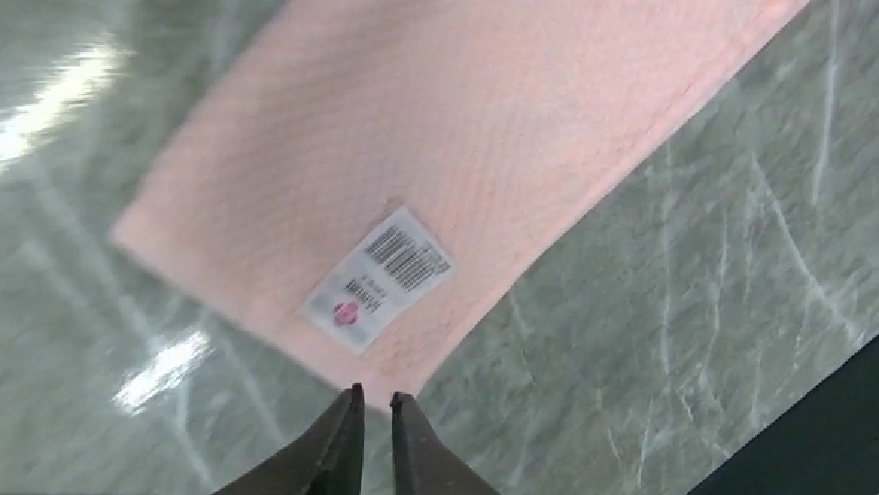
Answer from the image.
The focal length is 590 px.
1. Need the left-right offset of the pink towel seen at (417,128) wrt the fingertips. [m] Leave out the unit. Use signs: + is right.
0.010
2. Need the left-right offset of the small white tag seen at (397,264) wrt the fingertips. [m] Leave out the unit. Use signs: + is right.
0.004
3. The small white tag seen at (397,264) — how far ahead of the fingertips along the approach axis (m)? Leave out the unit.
0.069
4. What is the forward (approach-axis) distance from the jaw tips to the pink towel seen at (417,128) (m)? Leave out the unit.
0.088
